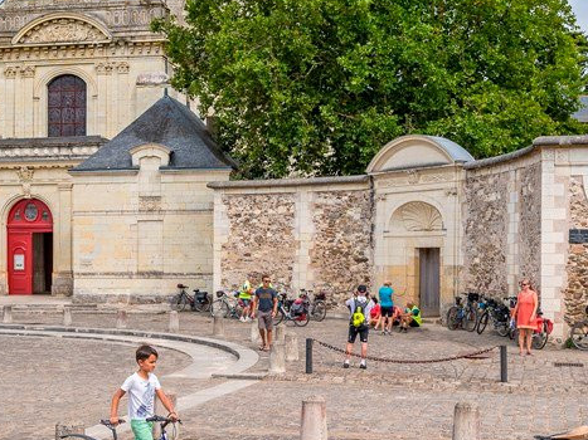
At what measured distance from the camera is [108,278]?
35197 mm

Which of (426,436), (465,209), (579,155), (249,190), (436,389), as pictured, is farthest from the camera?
(249,190)

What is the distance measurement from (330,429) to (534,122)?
19303mm

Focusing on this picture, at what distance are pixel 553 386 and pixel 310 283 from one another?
49.5 ft

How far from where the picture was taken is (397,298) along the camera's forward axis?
2684 cm

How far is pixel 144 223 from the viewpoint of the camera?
1369 inches

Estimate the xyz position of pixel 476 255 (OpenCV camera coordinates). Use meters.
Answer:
(4.78, 0.94, 24.39)

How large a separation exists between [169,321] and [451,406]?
52.9 feet

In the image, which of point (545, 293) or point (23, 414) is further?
point (545, 293)

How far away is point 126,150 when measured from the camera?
35562 millimetres

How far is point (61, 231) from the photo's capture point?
40731 mm

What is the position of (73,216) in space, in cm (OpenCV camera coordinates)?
(-828, -11, 3526)

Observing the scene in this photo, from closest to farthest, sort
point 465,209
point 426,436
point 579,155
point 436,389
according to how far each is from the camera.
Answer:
point 426,436 → point 436,389 → point 579,155 → point 465,209

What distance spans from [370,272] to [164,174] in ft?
33.2

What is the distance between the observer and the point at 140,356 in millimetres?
7661

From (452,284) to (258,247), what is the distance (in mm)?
7479

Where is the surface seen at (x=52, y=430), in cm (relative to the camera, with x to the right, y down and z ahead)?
(-285, 249, 1099)

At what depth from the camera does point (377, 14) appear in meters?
28.3

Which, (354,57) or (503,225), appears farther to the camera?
(354,57)

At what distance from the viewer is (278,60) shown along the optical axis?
1128 inches

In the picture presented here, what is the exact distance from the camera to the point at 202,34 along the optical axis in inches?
1314

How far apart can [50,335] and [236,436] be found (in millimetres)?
15902
